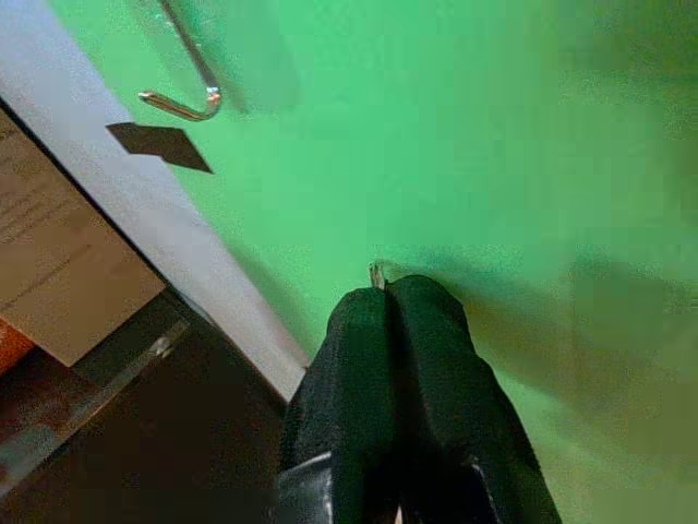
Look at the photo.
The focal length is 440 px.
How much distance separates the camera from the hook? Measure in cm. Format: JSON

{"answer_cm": 9.4}

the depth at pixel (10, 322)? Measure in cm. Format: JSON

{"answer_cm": 49.9}

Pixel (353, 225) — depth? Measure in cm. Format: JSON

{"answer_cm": 10.0}

